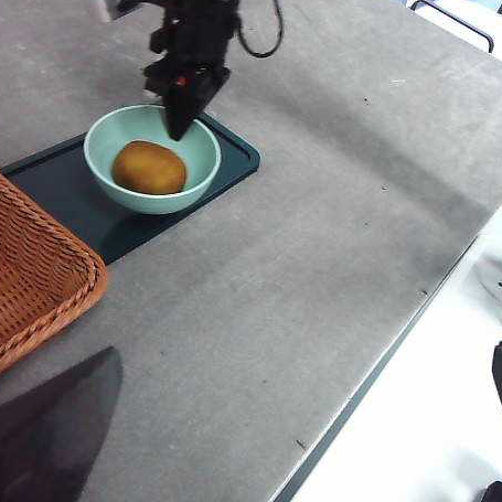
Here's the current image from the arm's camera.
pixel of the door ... not in this picture
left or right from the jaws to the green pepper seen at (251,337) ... not found
fuzzy golden-brown kiwifruit (x, y) ... (149,168)
